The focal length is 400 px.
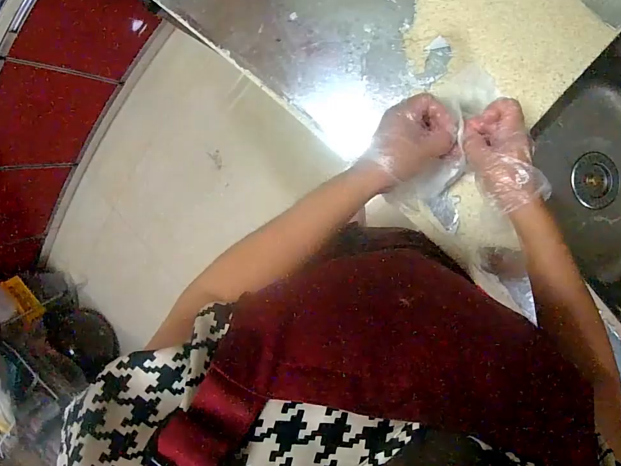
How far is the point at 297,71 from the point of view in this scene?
1.697ft

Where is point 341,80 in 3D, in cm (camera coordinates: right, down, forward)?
(3.5, -20.3, 50.2)

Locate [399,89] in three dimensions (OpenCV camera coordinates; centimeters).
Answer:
(10.9, -18.7, 48.0)

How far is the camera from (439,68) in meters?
0.467

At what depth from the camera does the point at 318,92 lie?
0.512 metres

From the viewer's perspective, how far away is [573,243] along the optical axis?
631 millimetres

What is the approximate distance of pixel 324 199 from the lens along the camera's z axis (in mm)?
376

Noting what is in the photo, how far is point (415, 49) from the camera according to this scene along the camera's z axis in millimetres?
471

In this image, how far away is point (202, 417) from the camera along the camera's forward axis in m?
0.175

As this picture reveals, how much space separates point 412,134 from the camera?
14.94 inches

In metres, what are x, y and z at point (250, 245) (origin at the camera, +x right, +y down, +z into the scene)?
(-0.056, 0.011, 0.367)

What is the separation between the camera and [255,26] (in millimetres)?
523
